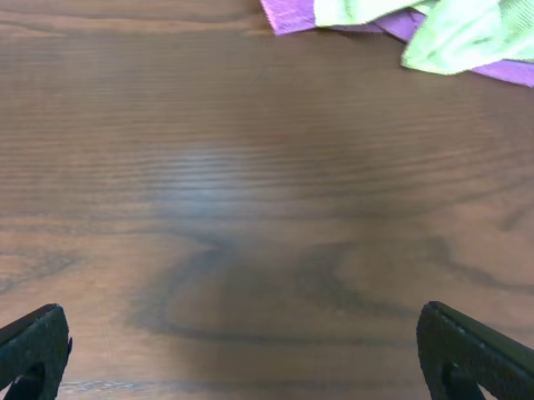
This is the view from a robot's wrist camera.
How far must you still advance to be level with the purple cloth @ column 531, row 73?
22.8 centimetres
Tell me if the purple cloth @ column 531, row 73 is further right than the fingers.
yes
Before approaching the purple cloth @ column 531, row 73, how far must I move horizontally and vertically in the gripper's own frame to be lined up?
right: 23.1 centimetres, then up: 4.4 centimetres
